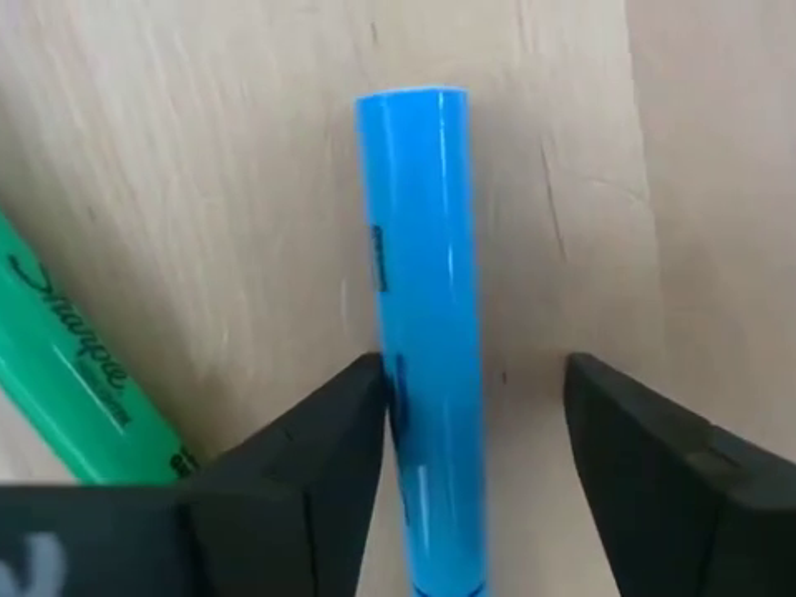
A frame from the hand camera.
Input: To bring the green highlighter at (14,315) into the middle of the view after focusing on the light blue highlighter at (422,315), should I tell the operator to pan right or left?
Output: left
Input: Which should a helper touch first if told to work through the objects from right to left in this photo, the green highlighter at (14,315) or the light blue highlighter at (422,315)?
Output: the light blue highlighter
